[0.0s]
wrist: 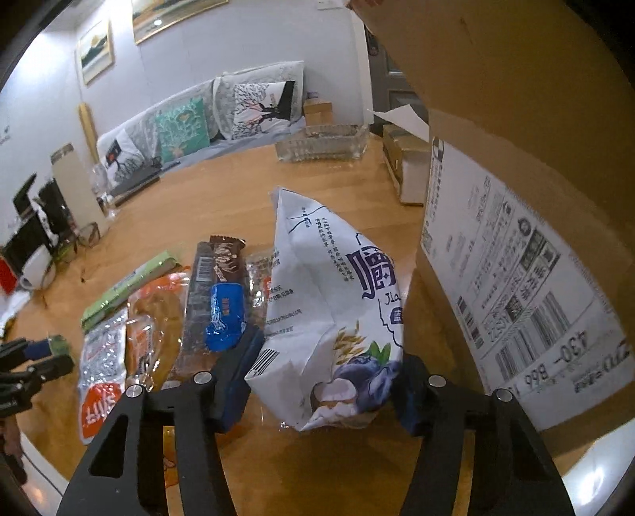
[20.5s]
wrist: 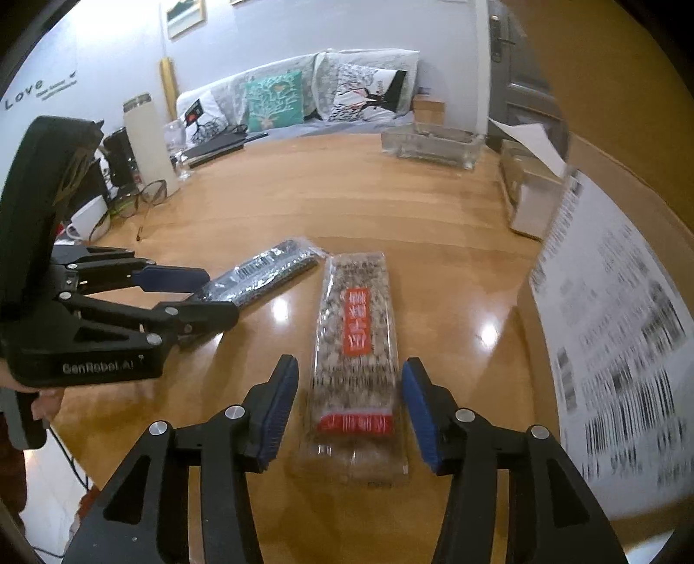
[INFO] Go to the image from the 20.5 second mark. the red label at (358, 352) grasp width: 15 mm
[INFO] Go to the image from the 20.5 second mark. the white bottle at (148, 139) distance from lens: 305 mm
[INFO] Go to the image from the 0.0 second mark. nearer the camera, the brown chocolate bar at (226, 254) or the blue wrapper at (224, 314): the blue wrapper
